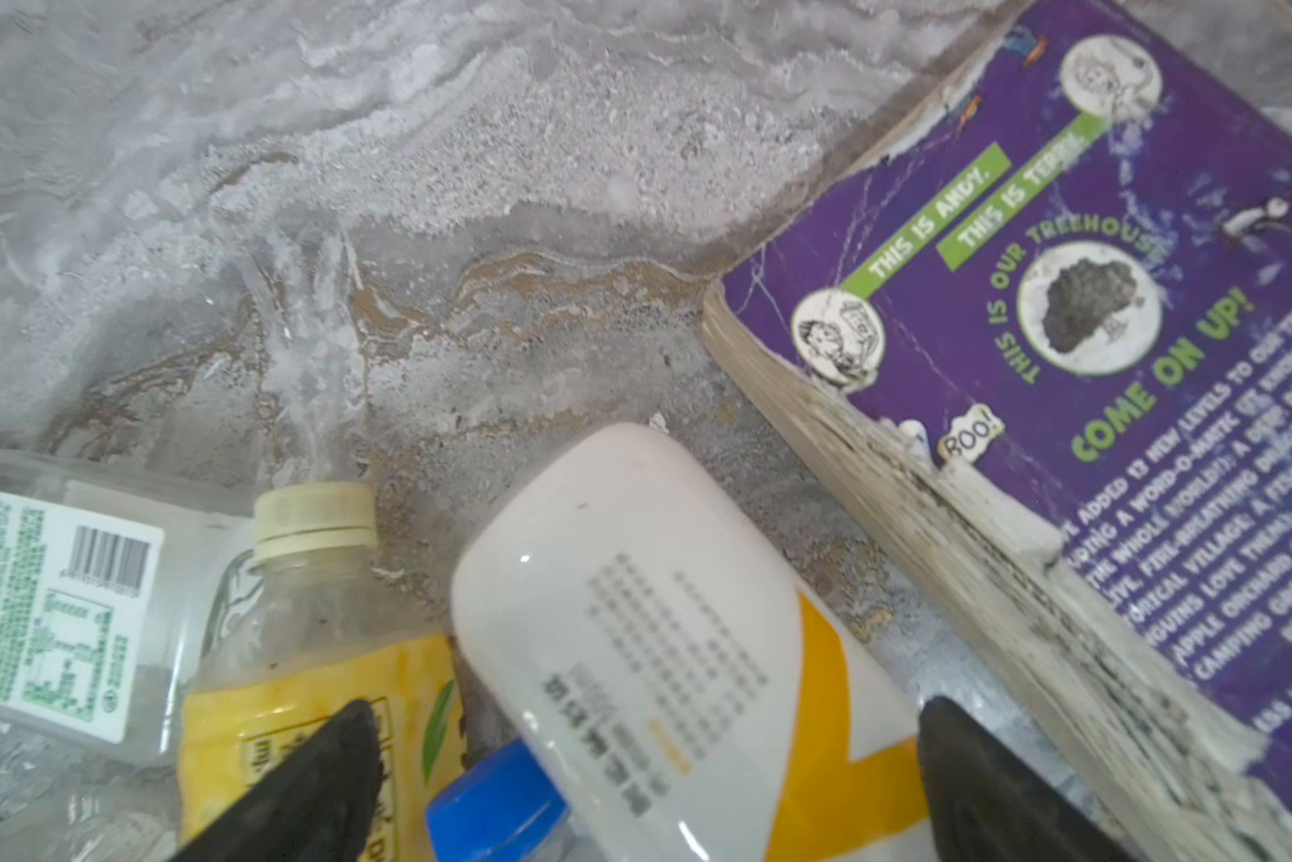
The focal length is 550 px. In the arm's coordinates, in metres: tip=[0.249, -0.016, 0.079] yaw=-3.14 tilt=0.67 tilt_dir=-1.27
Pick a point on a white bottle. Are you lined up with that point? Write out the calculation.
White bottle: at (664, 615)
Going straight down, the gripper lands at: (638, 729)
Offset right in the picture ≈ 0.005 m
Offset up in the picture ≈ 0.018 m
Picture right, in the arm's axes = (cos(yaw), sin(yaw)) = (cos(-3.14), sin(-3.14)) = (-1.000, -0.002)
Picture up, in the arm's axes = (-sin(yaw), cos(yaw)) = (0.002, -1.000)
Move = offset right · picture right + offset up · picture up = 0.005 · (-1.000, -0.002) + 0.018 · (0.002, -1.000) = (-0.005, -0.018) m
New position = tip + move = (0.249, -0.016) + (-0.005, -0.018) = (0.244, -0.034) m
Distance to move = √((-0.005)² + (-0.018)²) = 0.019 m
Lined up (within 0.02 m)? 0.019 < 0.02, so yes
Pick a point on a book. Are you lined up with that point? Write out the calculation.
Book: at (1173, 361)
Going straight down, the gripper lands at: (638, 729)
Offset right in the picture ≈ 0.112 m
Offset up in the picture ≈ 0.065 m
Picture right, in the arm's axes = (cos(yaw), sin(yaw)) = (cos(-3.14), sin(-3.14)) = (-1.000, -0.002)
Picture up, in the arm's axes = (-sin(yaw), cos(yaw)) = (0.002, -1.000)
Move = offset right · picture right + offset up · picture up = 0.112 · (-1.000, -0.002) + 0.065 · (0.002, -1.000) = (-0.112, -0.065) m
New position = tip + move = (0.249, -0.016) + (-0.112, -0.065) = (0.137, -0.081) m
Distance to move = √((-0.112)² + (-0.065)²) = 0.129 m
Lined up (within 0.02 m)? 0.129 ≥ 0.02, so no
